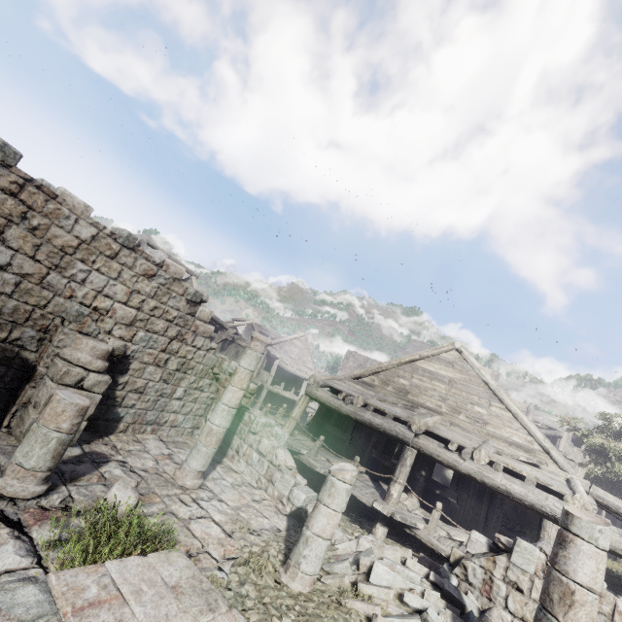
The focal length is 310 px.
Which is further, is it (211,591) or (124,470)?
(124,470)

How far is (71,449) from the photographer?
6660 millimetres

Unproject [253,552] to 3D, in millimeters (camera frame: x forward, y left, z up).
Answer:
(6051, 1125, -4699)

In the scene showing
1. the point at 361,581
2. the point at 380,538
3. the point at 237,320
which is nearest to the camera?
the point at 361,581

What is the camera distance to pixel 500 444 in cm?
1071

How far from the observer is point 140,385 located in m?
8.55

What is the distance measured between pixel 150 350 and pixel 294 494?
5661 mm

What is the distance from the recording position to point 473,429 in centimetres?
1136

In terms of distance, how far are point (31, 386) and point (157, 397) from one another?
10.4ft

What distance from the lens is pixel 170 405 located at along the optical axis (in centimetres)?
952

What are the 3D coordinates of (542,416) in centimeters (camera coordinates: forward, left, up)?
(2728, -2033, -925)

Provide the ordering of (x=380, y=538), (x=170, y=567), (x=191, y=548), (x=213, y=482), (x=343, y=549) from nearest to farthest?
1. (x=170, y=567)
2. (x=191, y=548)
3. (x=343, y=549)
4. (x=213, y=482)
5. (x=380, y=538)

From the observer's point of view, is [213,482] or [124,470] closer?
[124,470]

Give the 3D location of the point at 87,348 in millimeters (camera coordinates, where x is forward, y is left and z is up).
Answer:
(6727, 4824, -809)

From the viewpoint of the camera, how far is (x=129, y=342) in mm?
8055

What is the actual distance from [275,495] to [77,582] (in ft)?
20.7

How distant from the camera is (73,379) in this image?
21.2 feet

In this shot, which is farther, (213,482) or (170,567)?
(213,482)

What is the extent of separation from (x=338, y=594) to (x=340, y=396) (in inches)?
263

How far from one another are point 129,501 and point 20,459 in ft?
5.86

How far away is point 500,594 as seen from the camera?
6039 millimetres

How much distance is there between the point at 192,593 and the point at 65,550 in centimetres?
163

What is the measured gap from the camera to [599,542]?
3.96 metres
